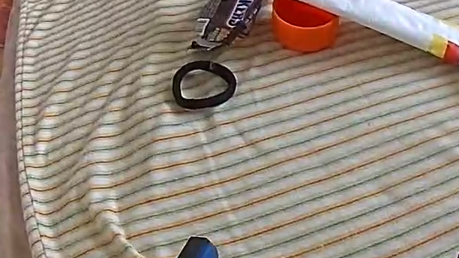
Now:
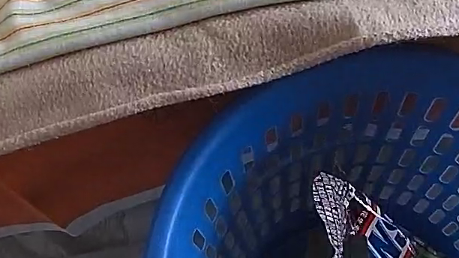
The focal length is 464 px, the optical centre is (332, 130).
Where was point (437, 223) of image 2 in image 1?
out of view
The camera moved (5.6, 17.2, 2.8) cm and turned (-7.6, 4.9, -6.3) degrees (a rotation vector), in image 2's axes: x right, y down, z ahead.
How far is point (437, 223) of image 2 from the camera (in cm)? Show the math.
In image 1: out of view, so can't triangulate
Depth by eye ≈ 38.5 cm
